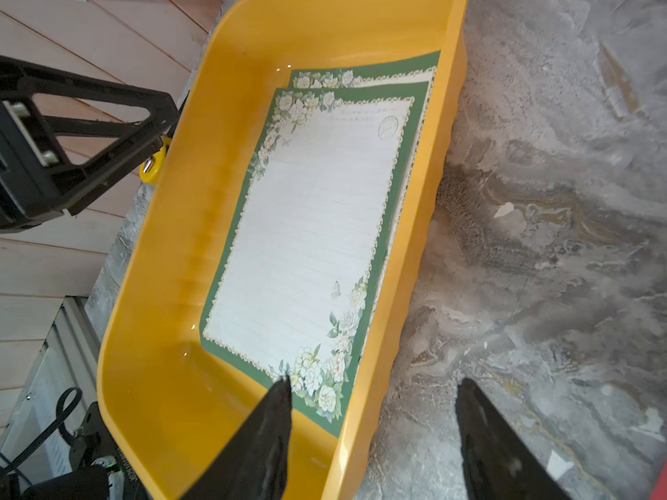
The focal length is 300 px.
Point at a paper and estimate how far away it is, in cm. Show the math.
Location: (306, 221)
Opposite edges: (269, 382), (356, 67)
Size in the image = sqrt((356 - 269)^2 + (382 - 67)^2) = 327 px
Actual size ≈ 26.4 cm
Depth = focal length * actual size / size in the image = 300 * 26.4 / 327 = 24.2 cm
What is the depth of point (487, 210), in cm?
19.9
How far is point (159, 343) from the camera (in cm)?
27.7
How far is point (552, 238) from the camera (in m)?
0.178
